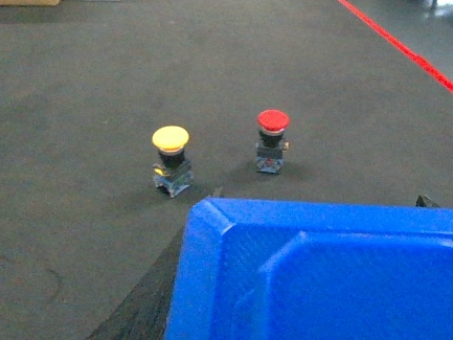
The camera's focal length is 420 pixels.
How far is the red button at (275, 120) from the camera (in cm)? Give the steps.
Real span ~ 3.8 cm
Edges: (257, 120), (289, 120)
Span in pixels = 289 - 257 = 32 px
Distance from the camera = focal length * real span / span in pixels = 420 * 3.8 / 32 = 49.9 cm
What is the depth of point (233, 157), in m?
0.568
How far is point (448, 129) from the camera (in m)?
0.690
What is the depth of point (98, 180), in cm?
51.0
